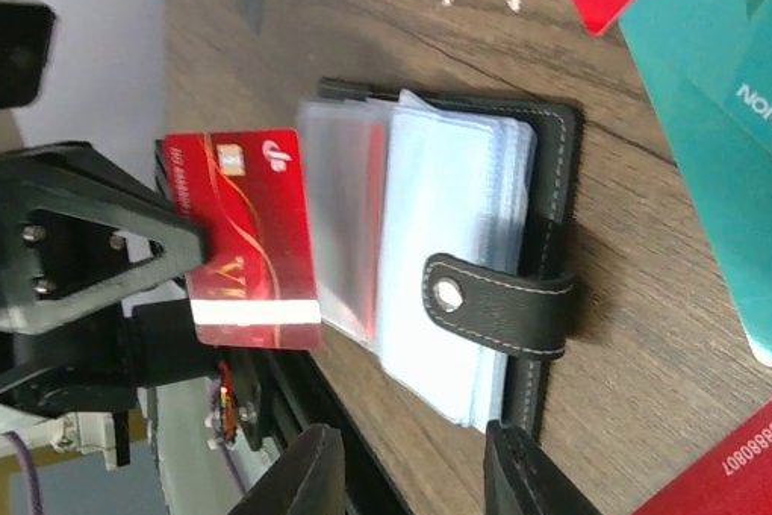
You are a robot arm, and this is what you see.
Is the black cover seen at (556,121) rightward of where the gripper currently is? Yes
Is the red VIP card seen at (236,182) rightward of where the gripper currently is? No
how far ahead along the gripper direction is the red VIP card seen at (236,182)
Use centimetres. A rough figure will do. About 13 centimetres
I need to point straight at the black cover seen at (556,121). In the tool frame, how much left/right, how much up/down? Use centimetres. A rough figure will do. Right 4 centimetres / up 4 centimetres
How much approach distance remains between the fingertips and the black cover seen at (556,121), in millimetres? About 83 millimetres
